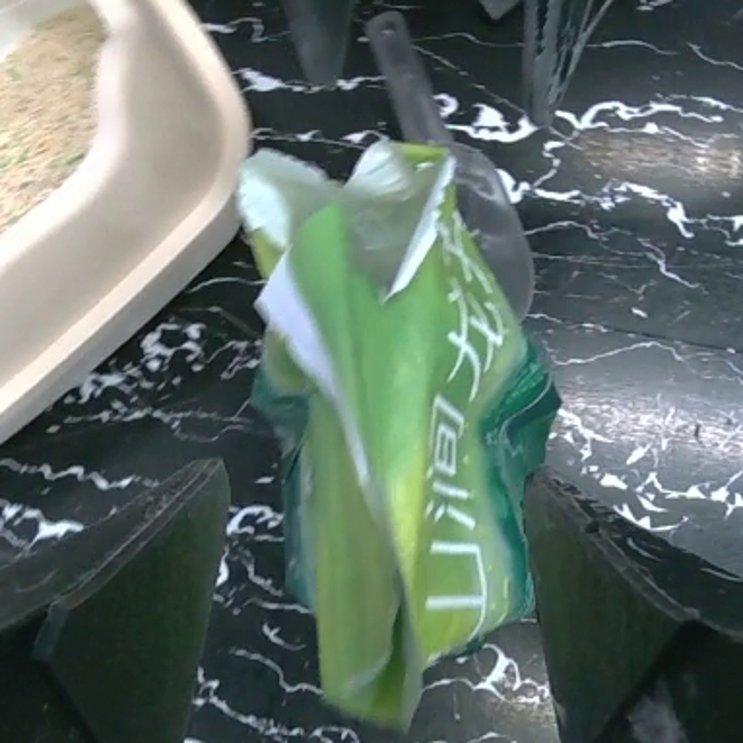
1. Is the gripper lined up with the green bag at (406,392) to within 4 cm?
No.
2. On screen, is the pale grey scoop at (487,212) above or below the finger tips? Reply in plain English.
In the image, the pale grey scoop at (487,212) is above the finger tips.
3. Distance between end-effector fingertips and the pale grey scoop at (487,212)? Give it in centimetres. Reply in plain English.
34.7 cm away.
